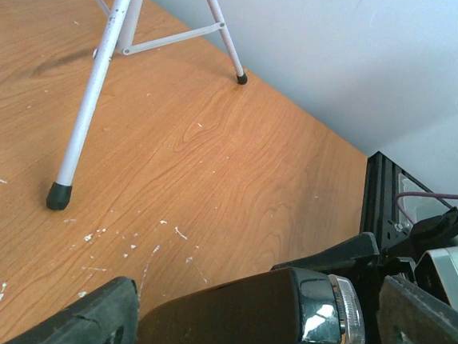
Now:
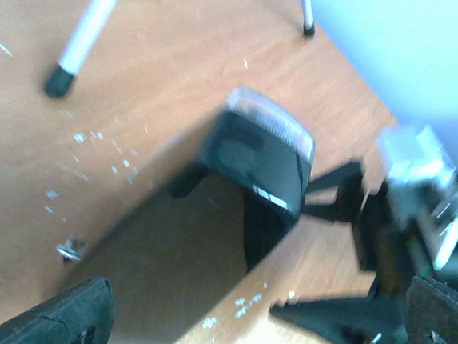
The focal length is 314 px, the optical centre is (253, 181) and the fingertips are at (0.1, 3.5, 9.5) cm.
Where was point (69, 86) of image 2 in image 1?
[68, 198]
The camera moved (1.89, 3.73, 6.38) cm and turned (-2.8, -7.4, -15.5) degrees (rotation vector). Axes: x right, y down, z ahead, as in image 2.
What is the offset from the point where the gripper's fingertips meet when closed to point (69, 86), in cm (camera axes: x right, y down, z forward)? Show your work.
Match in image 1: (68, 198)
Lens distortion: small
Corrected for the turn = (68, 198) rotated by (2.8, 7.4, 15.5) degrees = (122, 140)
Parallax in y = 140 - 86 = 54 px
Pixels from centre = 140 - 181 = -41 px
Depth = (focal length * move down - pixels from centre * move ahead) / parallax = (314 * 3.73 - (-41) * 6.38) / 54 = (1171.22 - (-261.58)) / 54 = 1432.8 / 54 = 26.5 cm
Right of the camera ≈ -15.8 cm
Down from the camera ≈ -8.1 cm
Offset = (right, down, depth) - fingertips = (-15.8, -8.1, 26.5) - (0.1, 3.5, 9.5) = (-15.9, -11.6, 17.0) cm
Is that point where the fingertips would close? no
